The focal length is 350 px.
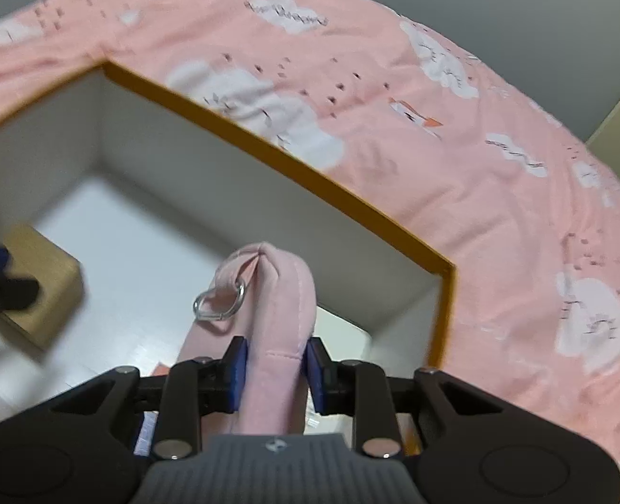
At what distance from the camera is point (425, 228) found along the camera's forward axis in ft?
1.07

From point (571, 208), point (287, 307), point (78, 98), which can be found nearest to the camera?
point (287, 307)

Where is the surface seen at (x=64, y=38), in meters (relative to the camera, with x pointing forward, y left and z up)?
(0.354, 0.346, 0.317)

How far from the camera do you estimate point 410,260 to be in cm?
23.0

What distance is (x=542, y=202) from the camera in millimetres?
508

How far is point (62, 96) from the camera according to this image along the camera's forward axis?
0.600ft

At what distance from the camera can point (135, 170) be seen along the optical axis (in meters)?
0.27

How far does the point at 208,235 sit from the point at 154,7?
497 mm

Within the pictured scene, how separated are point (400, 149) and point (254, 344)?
1.002 feet

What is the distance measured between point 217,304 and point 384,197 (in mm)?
233

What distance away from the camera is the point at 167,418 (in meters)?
0.06

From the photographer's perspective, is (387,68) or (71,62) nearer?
(71,62)

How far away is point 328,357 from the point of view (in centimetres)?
11.8

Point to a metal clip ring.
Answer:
(218, 304)

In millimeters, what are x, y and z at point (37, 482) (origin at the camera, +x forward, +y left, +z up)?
(34, 42, -37)

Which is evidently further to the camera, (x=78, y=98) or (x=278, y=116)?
(x=278, y=116)

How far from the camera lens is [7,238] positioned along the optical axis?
168mm

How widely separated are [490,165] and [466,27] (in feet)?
4.89
